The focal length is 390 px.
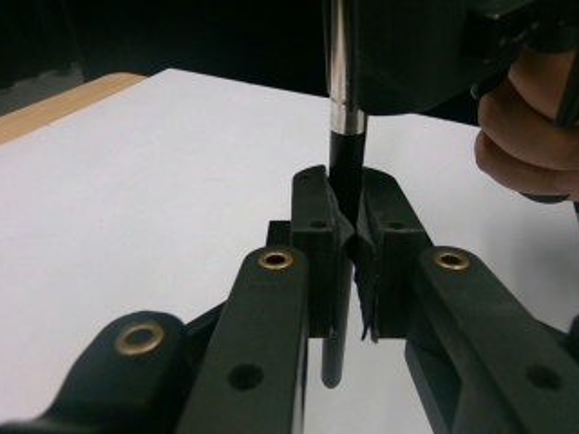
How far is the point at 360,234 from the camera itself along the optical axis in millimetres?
91

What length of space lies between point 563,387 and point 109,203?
1.055 feet

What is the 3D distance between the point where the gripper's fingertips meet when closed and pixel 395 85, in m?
0.040

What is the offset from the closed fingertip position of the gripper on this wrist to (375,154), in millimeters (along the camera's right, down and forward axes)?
(75, -58, 282)

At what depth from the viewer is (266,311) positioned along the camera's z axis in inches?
2.49

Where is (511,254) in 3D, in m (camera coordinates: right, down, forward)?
(0.163, 0.027, 0.278)

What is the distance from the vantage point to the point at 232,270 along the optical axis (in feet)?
0.854

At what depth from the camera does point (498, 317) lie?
59 mm

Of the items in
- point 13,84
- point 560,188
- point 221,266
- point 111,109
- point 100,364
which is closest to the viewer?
point 100,364

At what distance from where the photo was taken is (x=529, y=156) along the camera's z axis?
140mm

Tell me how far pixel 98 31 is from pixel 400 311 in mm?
1399

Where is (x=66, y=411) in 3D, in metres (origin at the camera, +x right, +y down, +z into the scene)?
(-0.027, 0.023, 0.049)

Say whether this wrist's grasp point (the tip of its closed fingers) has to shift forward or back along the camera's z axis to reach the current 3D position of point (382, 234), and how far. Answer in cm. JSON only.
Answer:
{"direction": "back", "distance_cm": 2.8}

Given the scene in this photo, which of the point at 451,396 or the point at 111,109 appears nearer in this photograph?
the point at 451,396

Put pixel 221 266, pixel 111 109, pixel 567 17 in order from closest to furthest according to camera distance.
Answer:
pixel 567 17 < pixel 221 266 < pixel 111 109

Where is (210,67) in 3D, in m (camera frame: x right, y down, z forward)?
(-0.199, -0.382, 1.017)

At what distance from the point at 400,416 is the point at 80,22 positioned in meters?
1.429

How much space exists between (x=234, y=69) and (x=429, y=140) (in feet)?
2.229

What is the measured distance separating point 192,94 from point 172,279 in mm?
309

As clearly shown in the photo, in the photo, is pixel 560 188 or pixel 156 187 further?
pixel 156 187

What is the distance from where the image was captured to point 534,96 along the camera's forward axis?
12.9cm

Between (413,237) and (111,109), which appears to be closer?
(413,237)

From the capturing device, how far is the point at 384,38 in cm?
7.0

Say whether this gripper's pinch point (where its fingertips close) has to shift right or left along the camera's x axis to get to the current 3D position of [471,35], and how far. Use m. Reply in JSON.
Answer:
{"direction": "right", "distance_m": 0.024}

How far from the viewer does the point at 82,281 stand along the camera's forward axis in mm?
251

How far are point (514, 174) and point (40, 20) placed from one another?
266.2 cm

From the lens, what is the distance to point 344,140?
91 mm
